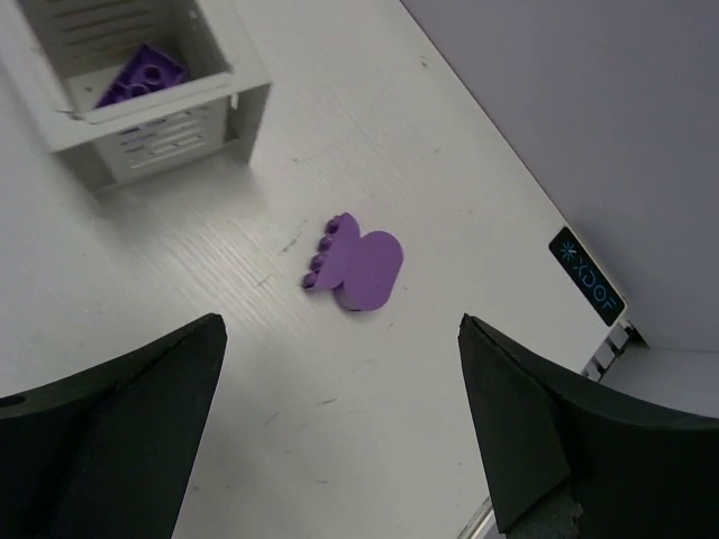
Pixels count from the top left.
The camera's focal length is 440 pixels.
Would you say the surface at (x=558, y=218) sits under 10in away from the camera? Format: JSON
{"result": false}

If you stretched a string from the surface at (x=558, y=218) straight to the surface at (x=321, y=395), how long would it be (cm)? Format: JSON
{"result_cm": 28.8}

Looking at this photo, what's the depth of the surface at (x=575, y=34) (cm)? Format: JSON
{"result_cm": 31.2}

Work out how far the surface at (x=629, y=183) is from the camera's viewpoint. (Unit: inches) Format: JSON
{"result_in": 14.3}

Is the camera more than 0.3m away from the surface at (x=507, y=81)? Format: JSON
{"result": true}

